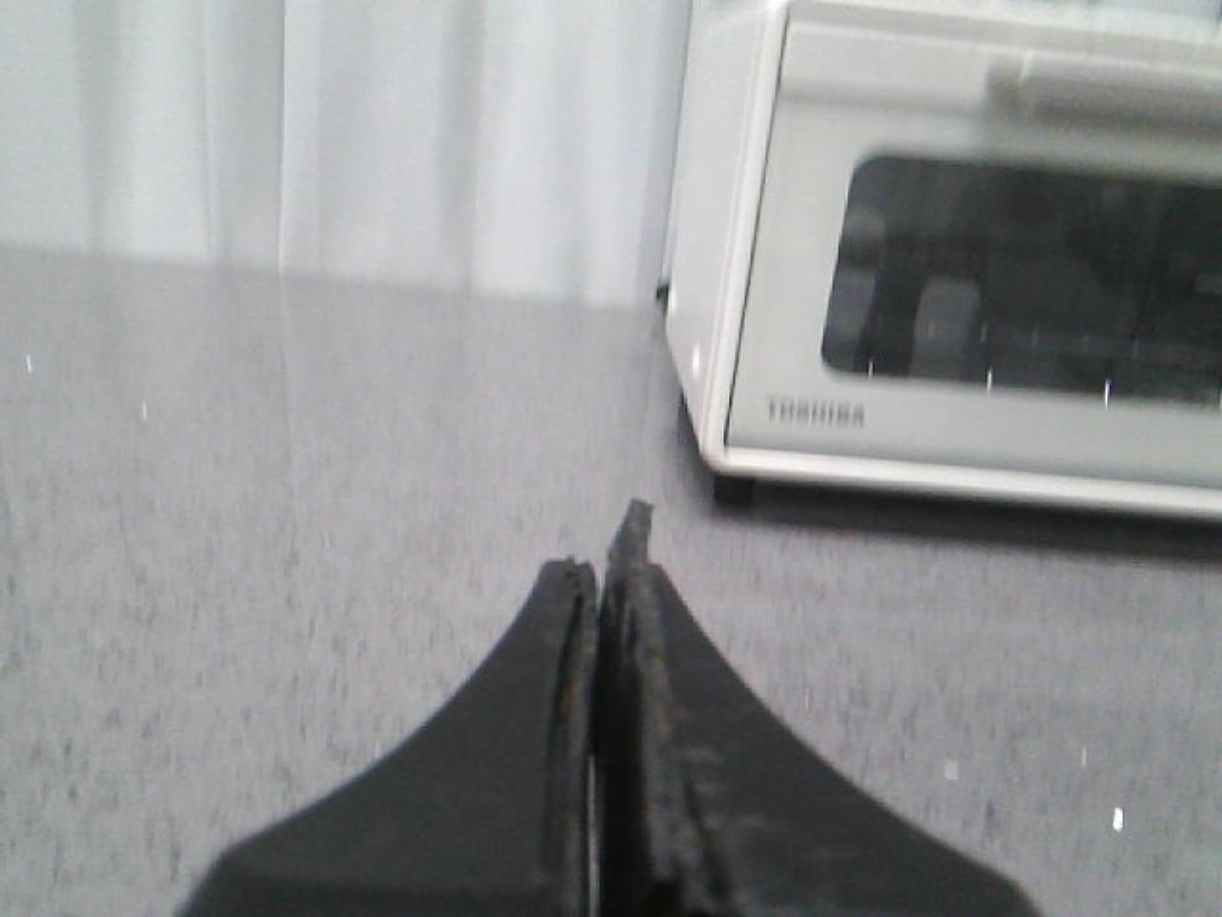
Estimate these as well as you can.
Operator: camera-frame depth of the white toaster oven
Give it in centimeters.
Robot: 36.7 cm
